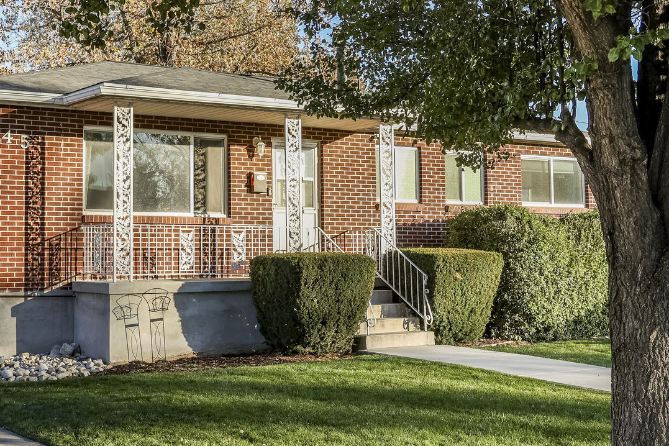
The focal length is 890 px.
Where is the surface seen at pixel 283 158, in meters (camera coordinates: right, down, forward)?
(-0.91, -1.16, 15.95)

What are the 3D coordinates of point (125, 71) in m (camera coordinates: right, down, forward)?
(-3.65, -2.65, 15.61)

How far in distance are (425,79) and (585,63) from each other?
3.07 meters

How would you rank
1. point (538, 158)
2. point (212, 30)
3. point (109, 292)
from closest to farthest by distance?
point (109, 292) → point (538, 158) → point (212, 30)

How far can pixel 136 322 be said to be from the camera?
41.9 feet

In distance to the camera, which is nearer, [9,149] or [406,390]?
[406,390]

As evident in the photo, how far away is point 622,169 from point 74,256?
413 inches

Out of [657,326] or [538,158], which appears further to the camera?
[538,158]

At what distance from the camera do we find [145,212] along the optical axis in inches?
571

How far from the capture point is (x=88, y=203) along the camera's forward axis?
1412 centimetres

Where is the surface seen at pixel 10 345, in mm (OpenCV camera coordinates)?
(-4718, 1780, 13151)

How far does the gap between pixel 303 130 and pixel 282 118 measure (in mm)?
826

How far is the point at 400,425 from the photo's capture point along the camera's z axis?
8.05 m

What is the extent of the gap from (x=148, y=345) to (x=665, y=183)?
9174mm

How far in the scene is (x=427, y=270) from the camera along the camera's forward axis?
1443 cm

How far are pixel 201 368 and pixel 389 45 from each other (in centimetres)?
571

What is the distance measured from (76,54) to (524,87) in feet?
69.6

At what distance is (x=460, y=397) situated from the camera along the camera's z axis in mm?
9470

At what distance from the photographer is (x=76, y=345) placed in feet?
44.0

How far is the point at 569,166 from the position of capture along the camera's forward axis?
64.6 feet

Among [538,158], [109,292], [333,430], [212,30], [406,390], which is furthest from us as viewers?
[212,30]

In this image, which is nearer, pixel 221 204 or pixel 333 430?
pixel 333 430

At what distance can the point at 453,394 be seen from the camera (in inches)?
381
